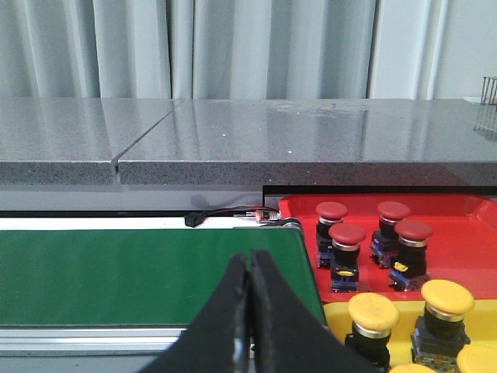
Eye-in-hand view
width of the red button at pixel (347, 233) ... 37 mm
